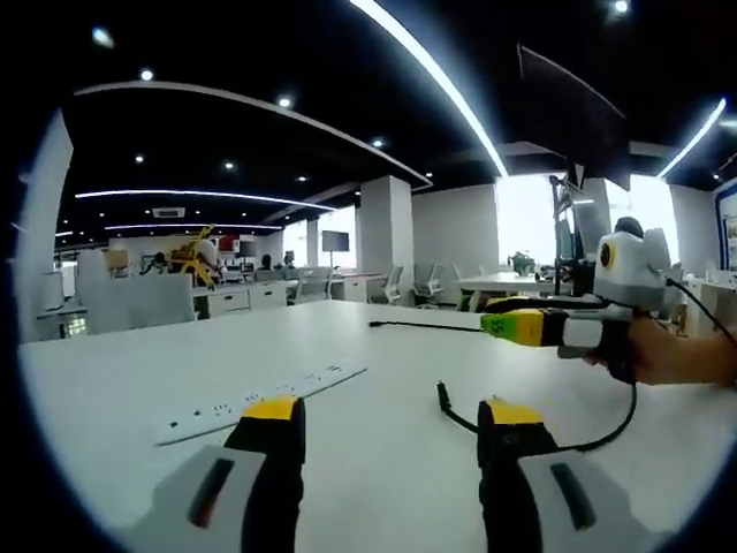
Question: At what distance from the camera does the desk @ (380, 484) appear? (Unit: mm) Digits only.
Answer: 124

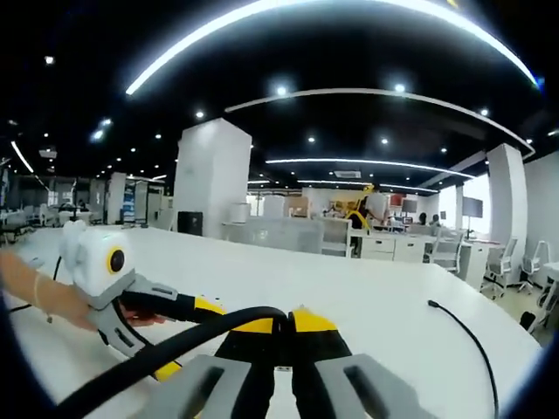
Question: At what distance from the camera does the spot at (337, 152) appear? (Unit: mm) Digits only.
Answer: 4545

